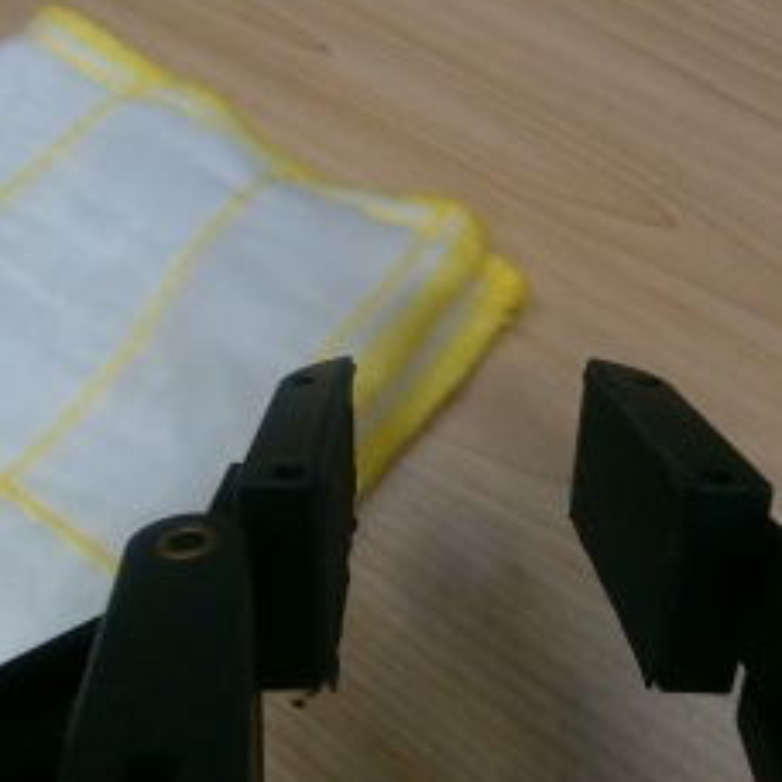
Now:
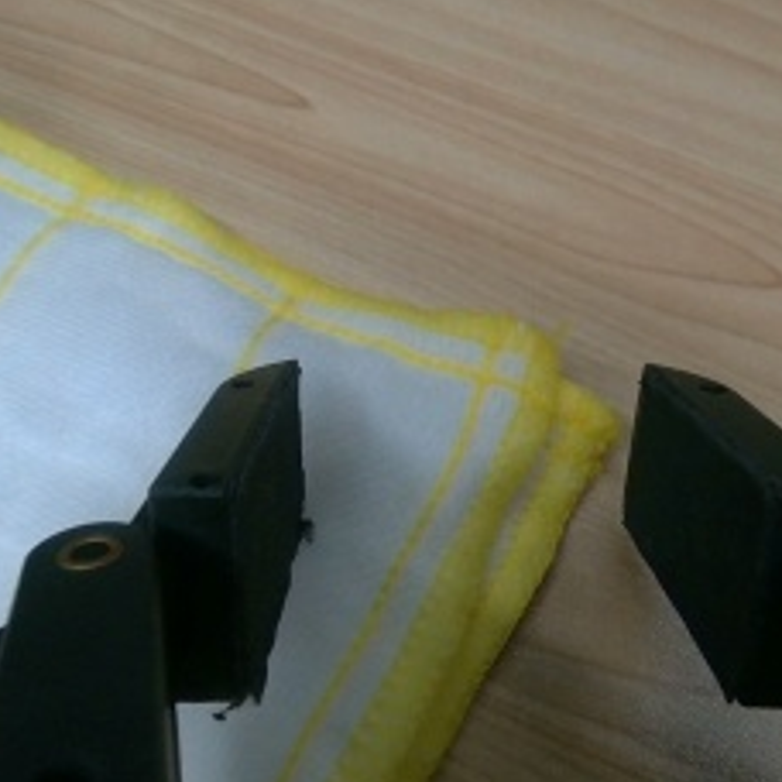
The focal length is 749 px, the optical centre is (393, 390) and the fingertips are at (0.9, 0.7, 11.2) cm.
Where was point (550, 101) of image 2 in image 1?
[517, 74]
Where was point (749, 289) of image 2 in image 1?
[645, 225]
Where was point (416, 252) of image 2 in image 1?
[395, 164]
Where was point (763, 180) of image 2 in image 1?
[671, 152]
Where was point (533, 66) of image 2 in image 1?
[508, 47]
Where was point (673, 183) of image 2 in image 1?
[602, 145]
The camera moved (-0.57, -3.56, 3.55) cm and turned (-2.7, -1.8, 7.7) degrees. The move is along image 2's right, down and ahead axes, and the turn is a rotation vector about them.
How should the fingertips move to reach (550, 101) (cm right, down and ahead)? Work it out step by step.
Match in image 1: (517, 74)
Lens distortion: small
Corrected for the turn = (517, 74) rotated by (2.7, 1.8, -7.7) degrees = (497, 14)
Shift in y = 14 - 101 = -87 px
Pixels from centre = 14 - 390 = -376 px
Depth = (focal length * move down - pixels from centre * move ahead) / shift = (749 * (-3.56) - (-376) * 3.55) / (-87) = (-2666.44 - (-1334.8)) / (-87) = -1331.64 / (-87) = 15.3 cm
Right of the camera = (x - centre x) * depth / focal length = (550 - 393) * 15.3 / 749 = 3.2 cm
Down from the camera = (y - centre y) * depth / focal length = (101 - 390) * 15.3 / 749 = -5.9 cm
From the fingertips = (right, down, depth) - fingertips = (3.2, -5.9, 15.3) - (0.9, 0.7, 11.2) = (2.3, -6.6, 4.1) cm
Between the fingers? no
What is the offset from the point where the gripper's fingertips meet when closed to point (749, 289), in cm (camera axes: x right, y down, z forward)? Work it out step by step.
Match in image 1: (645, 225)
Lens distortion: small
Corrected for the turn = (645, 225) rotated by (2.7, 1.8, -7.7) degrees = (647, 151)
Shift in y = 151 - 289 = -138 px
Pixels from centre = 151 - 390 = -239 px
Depth = (focal length * move down - pixels from centre * move ahead) / shift = (749 * (-3.56) - (-239) * 3.55) / (-138) = (-2666.44 - (-848.45)) / (-138) = -1817.99 / (-138) = 13.2 cm
Right of the camera = (x - centre x) * depth / focal length = (749 - 393) * 13.2 / 749 = 6.3 cm
Down from the camera = (y - centre y) * depth / focal length = (289 - 390) * 13.2 / 749 = -1.8 cm
From the fingertips = (right, down, depth) - fingertips = (6.3, -1.8, 13.2) - (0.9, 0.7, 11.2) = (5.4, -2.5, 2.0) cm
Between the fingers? no
